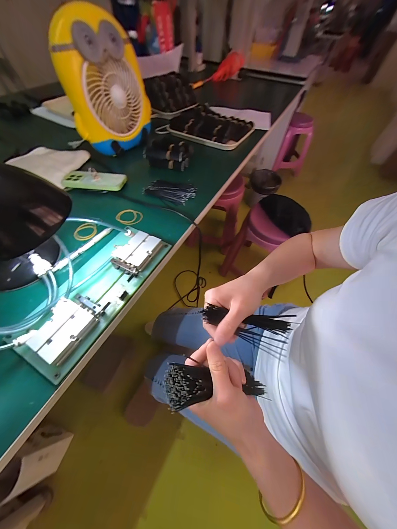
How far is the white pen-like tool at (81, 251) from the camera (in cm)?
37.7
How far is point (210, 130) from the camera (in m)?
0.676
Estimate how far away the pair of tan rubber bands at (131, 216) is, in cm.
44.2
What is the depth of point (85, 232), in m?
0.405
